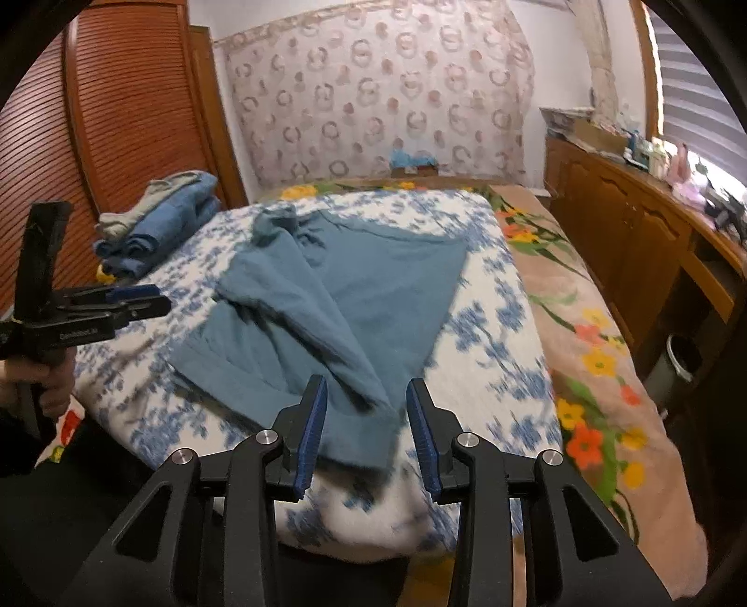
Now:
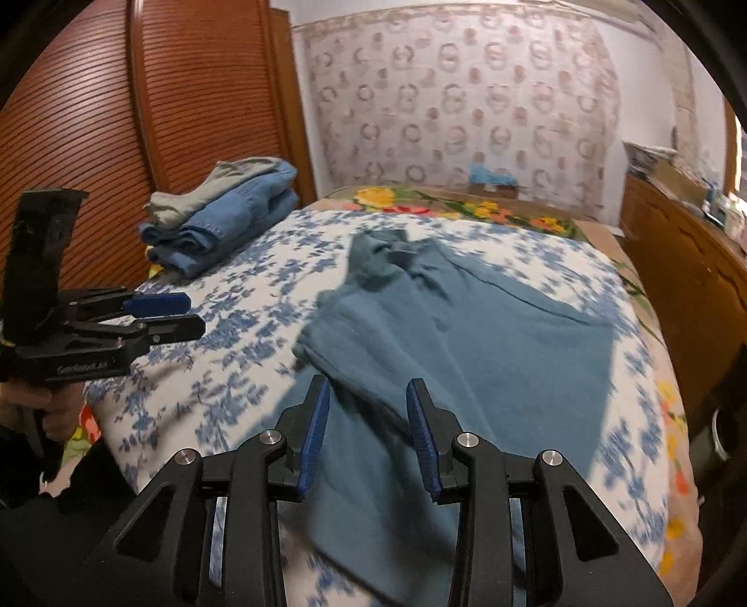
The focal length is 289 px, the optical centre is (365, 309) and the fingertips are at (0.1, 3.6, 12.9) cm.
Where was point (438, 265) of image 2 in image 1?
[322, 227]
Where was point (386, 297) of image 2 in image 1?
[272, 249]
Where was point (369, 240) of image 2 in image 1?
[264, 216]
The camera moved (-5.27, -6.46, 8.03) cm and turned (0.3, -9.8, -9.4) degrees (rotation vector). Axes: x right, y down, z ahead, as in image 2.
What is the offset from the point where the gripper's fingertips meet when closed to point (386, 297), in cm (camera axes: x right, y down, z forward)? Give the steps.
Match in image 1: (272, 249)
Lens distortion: too large to triangulate
Depth ~ 22.0 cm
Right of the camera = (x - centre x) * depth / focal length = (386 - 365) * 22.0 / 289 = 1.6 cm
Down from the camera = (y - centre y) * depth / focal length = (297 - 309) * 22.0 / 289 = -0.9 cm
Offset = (right, down, depth) - fingertips = (1.6, -0.9, 22.0) - (0.1, 3.6, 12.9) = (1.5, -4.5, 9.1) cm
Between the fingers? no
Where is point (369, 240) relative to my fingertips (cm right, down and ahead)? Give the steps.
Match in image 1: (264, 216)
Lens distortion: too large to triangulate
Depth ~ 27.0 cm
Right of the camera = (x - centre x) * depth / focal length = (369 - 365) * 27.0 / 289 = 0.4 cm
Down from the camera = (y - centre y) * depth / focal length = (240 - 309) * 27.0 / 289 = -6.4 cm
Offset = (right, down, depth) - fingertips = (0.4, -6.4, 27.0) - (0.1, 3.6, 12.9) = (0.3, -10.0, 14.1) cm
Between the fingers? no
